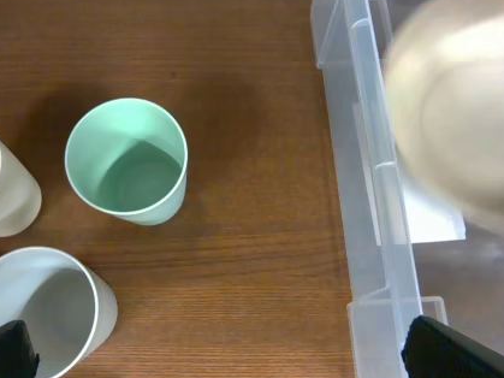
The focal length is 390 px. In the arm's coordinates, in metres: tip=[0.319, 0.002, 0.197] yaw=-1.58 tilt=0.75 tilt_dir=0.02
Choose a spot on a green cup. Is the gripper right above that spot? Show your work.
Green cup: at (128, 146)
Going straight down, the gripper lands at: (229, 327)
Offset right in the image ≈ -0.079 m
Offset up in the image ≈ 0.134 m
Image right, in the arm's axes = (cos(yaw), sin(yaw)) = (cos(-1.58), sin(-1.58)) = (-0.009, -1.000)
Image up, in the arm's axes = (-sin(yaw), cos(yaw)) = (1.000, -0.009)
Move = offset right × image right + offset up × image up = -0.079 × (-0.009, -1.000) + 0.134 × (1.000, -0.009) = (0.135, 0.078) m
New position = tip + move = (0.319, 0.002) + (0.135, 0.078) = (0.454, 0.080) m
Distance to move = √(0.135² + 0.078²) = 0.156 m
Lined up (within 0.02 m)? 0.156 ≥ 0.02, so no
